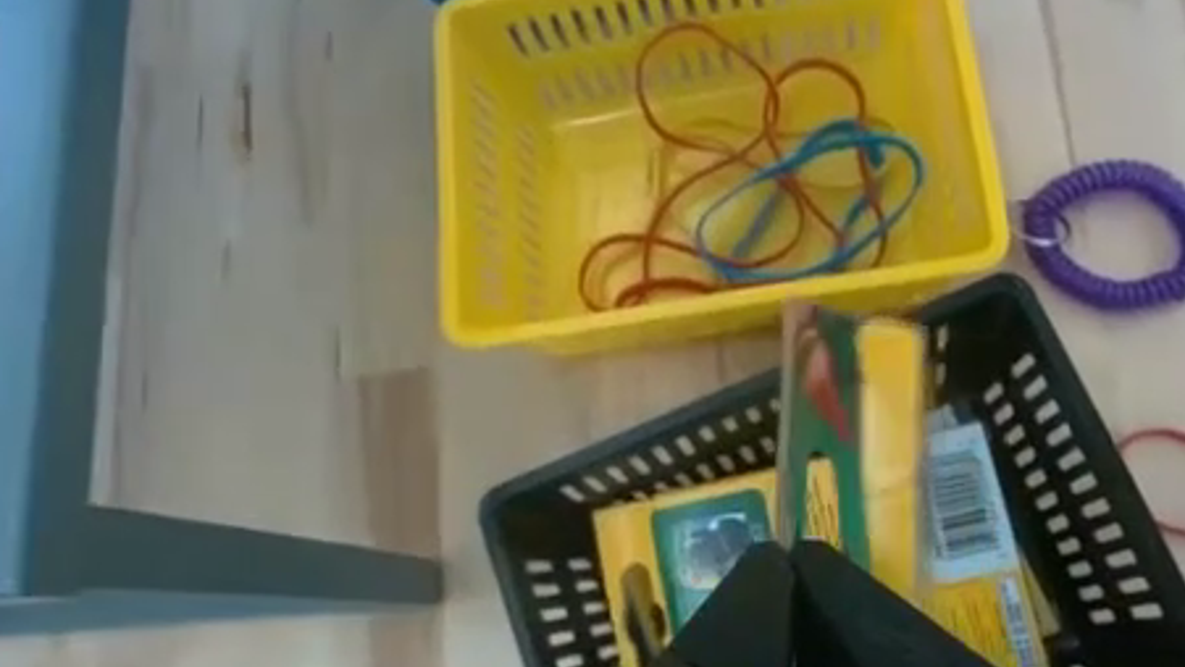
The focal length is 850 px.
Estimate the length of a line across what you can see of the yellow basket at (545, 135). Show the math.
Physical size ≈ 15.2 cm
Opposite edges: (440, 178), (984, 99)
Size in the image = √((984 − 440)² + (178 − 99)²) = 550 px
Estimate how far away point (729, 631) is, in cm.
7.8
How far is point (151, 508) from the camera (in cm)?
30.6
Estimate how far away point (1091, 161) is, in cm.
27.1
